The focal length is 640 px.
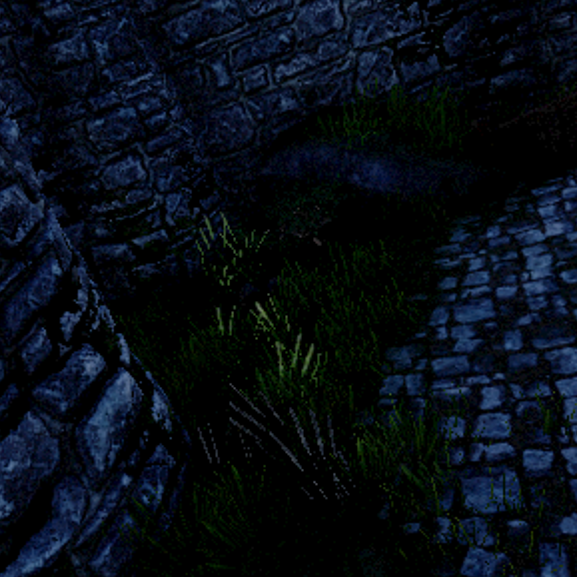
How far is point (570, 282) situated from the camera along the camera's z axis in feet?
24.0

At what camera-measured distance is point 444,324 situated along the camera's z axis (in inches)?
284

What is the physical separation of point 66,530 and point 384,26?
10.3 metres

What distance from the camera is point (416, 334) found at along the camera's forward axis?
718 centimetres

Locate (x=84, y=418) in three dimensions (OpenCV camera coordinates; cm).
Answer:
(-171, 109, 506)

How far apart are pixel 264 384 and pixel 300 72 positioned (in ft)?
23.0

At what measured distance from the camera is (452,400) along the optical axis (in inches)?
228

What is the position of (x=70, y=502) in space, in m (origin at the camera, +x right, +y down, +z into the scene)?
(-1.69, 1.66, 4.60)

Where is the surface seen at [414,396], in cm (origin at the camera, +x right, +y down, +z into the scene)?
(113, 104, 615)

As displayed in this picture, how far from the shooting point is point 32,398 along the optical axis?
473cm

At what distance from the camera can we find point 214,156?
1165cm

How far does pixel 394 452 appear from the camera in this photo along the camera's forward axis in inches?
205

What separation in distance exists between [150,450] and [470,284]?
4.31 m

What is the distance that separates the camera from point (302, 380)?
655 cm

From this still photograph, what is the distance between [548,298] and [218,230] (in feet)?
17.2

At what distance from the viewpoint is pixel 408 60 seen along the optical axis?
12.3 meters

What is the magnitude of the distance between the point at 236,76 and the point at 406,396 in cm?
722
